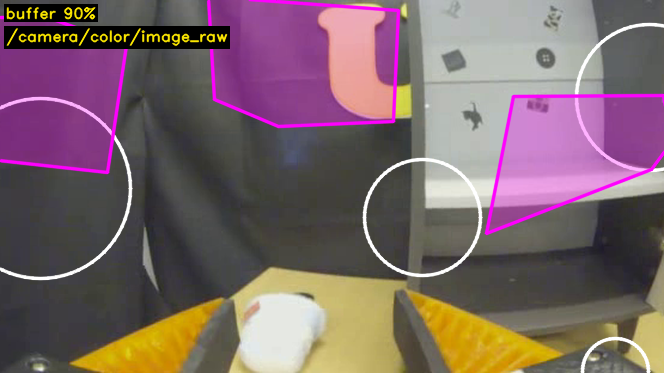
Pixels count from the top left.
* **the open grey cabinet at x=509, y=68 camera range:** 25.8in
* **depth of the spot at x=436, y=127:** 28.5in
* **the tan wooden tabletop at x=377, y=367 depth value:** 24.7in
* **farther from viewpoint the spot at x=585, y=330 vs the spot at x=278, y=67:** The spot at x=278, y=67
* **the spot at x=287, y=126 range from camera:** 40.1in
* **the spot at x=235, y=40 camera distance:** 39.5in
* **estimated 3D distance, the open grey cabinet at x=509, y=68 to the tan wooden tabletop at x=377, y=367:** 26.8in
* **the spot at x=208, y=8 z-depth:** 39.6in
